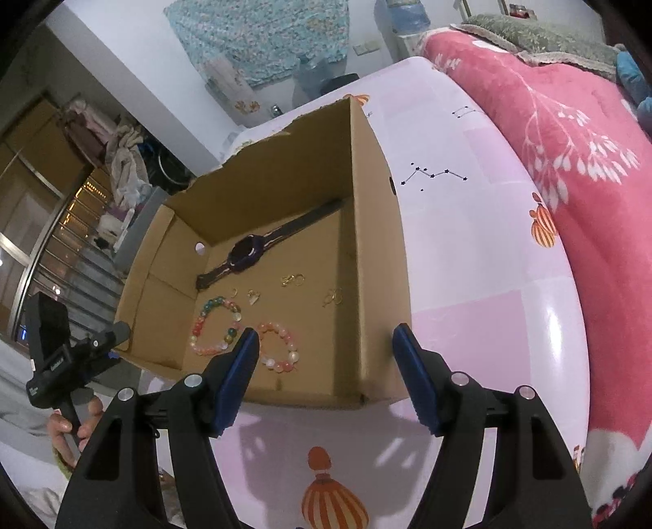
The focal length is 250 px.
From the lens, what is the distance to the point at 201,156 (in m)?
1.513

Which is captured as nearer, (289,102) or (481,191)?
(481,191)

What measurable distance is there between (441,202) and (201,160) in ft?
5.939

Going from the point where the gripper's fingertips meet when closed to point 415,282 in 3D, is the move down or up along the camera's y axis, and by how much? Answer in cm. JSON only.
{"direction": "up", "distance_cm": 2.5}

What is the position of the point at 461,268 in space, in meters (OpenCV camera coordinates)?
(0.109, -0.001, 0.177)

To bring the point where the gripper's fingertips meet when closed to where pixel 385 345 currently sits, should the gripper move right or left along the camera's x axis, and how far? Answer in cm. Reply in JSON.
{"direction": "right", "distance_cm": 2.8}

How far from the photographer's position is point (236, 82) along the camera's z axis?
4.428 feet

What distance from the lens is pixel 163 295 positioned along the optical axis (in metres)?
0.285

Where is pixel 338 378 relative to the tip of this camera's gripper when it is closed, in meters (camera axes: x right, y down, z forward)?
(0.011, 0.052, 0.060)

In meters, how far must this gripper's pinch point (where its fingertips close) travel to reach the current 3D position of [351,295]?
0.095

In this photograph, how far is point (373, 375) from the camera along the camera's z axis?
91 mm

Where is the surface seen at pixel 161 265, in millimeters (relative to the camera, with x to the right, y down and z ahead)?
(-218, -5, 289)

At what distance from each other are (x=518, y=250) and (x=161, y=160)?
2.250 meters

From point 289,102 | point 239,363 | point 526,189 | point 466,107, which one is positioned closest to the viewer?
point 239,363

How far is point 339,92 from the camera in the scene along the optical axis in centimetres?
47.3

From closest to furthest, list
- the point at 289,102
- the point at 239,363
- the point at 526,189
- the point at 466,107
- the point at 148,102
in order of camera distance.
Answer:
1. the point at 239,363
2. the point at 526,189
3. the point at 466,107
4. the point at 148,102
5. the point at 289,102

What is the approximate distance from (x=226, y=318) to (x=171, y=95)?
5.730ft

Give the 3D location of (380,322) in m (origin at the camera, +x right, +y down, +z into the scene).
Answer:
(0.026, 0.025, 0.111)

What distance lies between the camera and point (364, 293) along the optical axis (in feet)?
0.332

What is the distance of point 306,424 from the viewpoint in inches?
7.23

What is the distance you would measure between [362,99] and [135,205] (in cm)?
152.5

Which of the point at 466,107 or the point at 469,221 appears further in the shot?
the point at 466,107

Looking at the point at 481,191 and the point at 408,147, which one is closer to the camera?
the point at 481,191

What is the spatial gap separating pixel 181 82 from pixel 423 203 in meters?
1.950

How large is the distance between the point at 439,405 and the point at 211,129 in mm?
1980

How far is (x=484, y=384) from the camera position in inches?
5.10

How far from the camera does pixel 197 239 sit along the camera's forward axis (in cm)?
35.1
